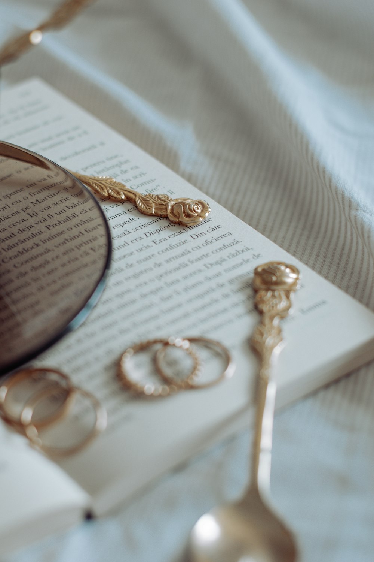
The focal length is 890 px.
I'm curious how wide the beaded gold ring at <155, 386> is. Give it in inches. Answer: roughly 0.8 inches
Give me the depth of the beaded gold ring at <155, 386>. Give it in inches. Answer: The depth is 8.7 inches.
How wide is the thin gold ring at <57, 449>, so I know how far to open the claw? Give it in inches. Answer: 0.8 inches wide.
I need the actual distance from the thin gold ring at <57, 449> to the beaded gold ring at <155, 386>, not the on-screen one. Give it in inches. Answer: It comes to 1.1 inches.
